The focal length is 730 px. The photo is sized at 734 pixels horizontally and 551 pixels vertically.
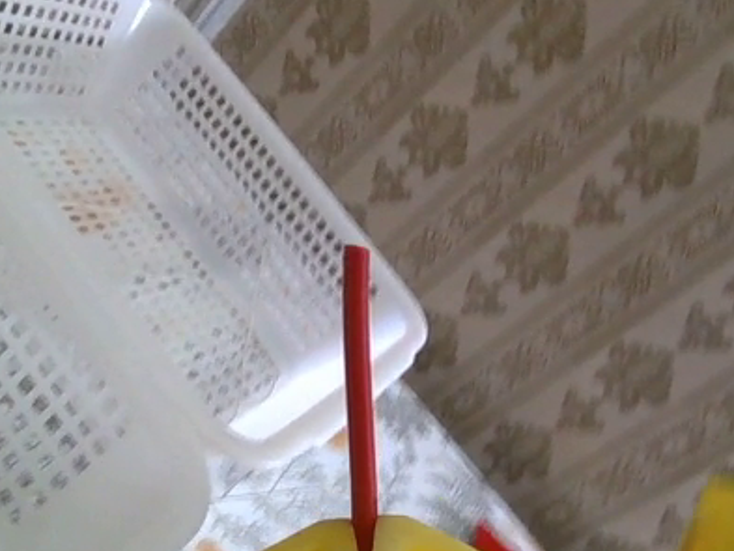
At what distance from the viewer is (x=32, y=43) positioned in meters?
0.499

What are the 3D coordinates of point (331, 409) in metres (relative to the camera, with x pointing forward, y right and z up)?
(0.387, -0.019, -0.072)

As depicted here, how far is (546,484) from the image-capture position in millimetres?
709

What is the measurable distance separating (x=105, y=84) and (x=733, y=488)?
52.1 centimetres

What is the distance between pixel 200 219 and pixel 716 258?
425 mm

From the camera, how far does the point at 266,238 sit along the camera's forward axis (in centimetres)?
55.8

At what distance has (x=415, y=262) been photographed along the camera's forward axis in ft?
2.339

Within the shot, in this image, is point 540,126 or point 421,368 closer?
point 540,126

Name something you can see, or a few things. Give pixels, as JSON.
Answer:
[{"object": "thin red wire", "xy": [357, 385]}]

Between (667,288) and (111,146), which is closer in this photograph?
(111,146)

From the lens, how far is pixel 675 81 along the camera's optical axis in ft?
1.953

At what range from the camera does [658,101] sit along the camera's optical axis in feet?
1.978

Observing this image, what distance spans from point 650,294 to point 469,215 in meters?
0.174

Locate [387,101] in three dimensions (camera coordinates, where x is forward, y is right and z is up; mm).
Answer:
(690, 19, 163)

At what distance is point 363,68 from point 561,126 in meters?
0.193

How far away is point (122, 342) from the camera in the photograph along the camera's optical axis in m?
0.308

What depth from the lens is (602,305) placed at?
0.653 m

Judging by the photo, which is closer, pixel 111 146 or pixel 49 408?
pixel 49 408
